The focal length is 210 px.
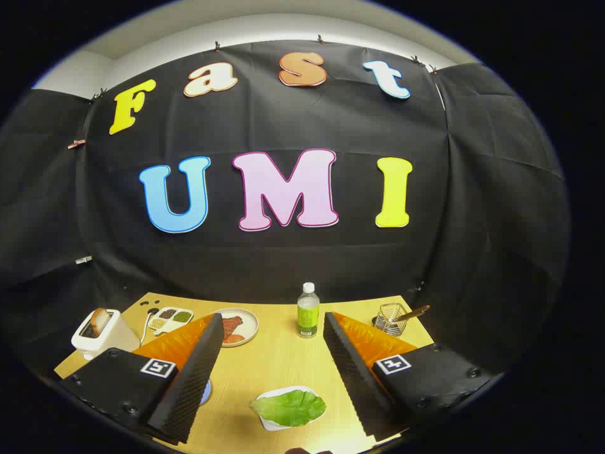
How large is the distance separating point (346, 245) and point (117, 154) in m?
1.123

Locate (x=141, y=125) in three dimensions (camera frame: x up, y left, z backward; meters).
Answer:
(0.535, 0.682, -0.593)

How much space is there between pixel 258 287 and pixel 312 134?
0.678 m

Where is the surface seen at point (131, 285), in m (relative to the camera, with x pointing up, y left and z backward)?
(-0.343, 0.872, -0.754)

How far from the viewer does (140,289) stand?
762mm

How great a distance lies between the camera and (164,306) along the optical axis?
0.645 metres

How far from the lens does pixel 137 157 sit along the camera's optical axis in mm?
626

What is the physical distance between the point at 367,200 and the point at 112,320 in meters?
0.914

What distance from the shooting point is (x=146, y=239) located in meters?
0.705

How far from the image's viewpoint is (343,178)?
68.9 centimetres

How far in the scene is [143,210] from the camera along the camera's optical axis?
677 mm

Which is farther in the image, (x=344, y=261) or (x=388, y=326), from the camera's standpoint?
(x=344, y=261)

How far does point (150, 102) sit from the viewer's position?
1.869 feet

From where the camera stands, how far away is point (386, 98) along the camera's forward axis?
61.9 centimetres

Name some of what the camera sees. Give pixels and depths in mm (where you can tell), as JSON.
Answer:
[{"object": "light wooden table", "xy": [270, 366], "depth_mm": 413}, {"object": "white tray", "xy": [269, 424]}]

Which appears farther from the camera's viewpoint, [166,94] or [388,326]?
[166,94]

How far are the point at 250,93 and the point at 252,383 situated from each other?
1039mm
